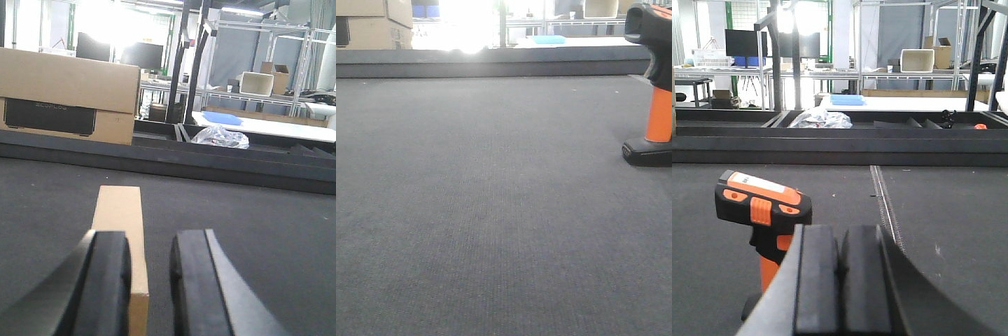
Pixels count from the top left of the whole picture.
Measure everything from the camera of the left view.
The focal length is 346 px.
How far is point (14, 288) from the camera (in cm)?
46.5
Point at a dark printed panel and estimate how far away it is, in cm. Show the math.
Location: (50, 117)
Opposite edges: (4, 112), (94, 122)
Apparent size = sqrt((94 - 4)^2 + (122 - 112)^2) = 91 px
Real size ≈ 24.9 cm
Depth = focal length * real size / apparent size = 346 * 24.9 / 91 = 94.7 cm
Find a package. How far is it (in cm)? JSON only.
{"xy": [120, 211], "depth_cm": 38.0}
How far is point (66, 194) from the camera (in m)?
0.788
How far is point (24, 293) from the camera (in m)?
0.459
